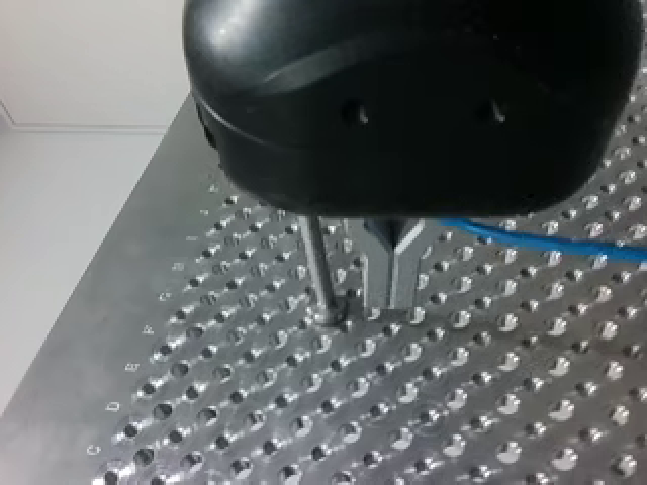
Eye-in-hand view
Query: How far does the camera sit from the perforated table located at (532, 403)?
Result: I'd estimate 24.1 centimeters.
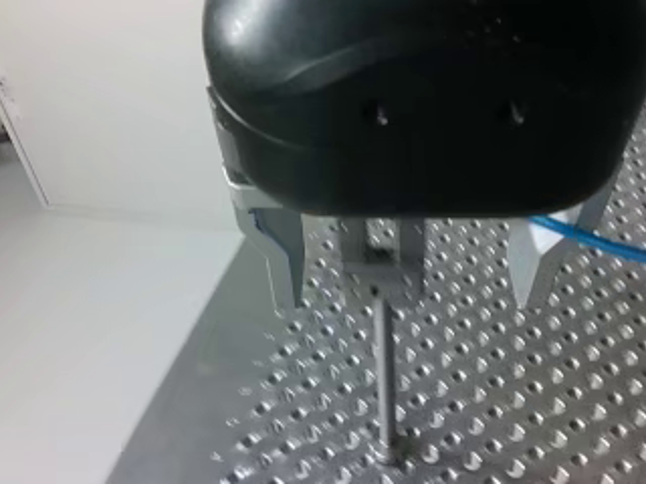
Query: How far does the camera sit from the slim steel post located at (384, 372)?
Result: I'd estimate 26.4 centimeters.
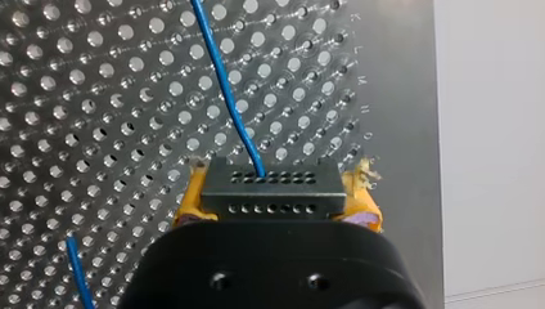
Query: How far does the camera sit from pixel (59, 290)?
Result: I'd estimate 32.0 centimeters.
